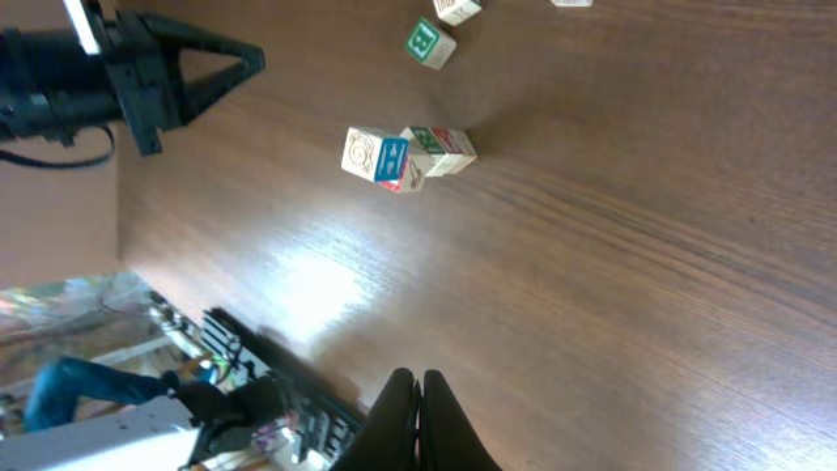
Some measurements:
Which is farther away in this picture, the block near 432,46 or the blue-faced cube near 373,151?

block

